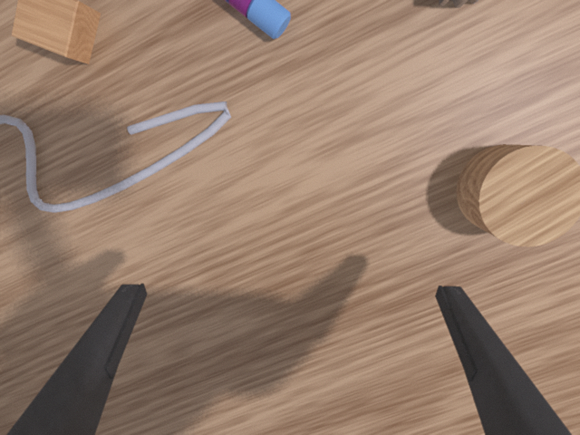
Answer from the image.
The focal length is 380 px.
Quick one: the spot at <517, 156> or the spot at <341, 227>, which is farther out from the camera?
The spot at <341, 227>.
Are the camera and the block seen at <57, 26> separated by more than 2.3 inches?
Yep.
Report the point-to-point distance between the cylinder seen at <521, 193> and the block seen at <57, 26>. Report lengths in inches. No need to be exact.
7 inches.
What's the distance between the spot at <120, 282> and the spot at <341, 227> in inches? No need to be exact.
4 inches.
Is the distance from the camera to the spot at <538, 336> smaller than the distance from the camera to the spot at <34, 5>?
Nope.
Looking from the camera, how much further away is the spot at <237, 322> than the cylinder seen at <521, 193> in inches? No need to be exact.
2 inches.
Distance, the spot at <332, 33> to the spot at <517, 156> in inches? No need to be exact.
3 inches.
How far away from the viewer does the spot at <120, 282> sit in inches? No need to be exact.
7 inches.
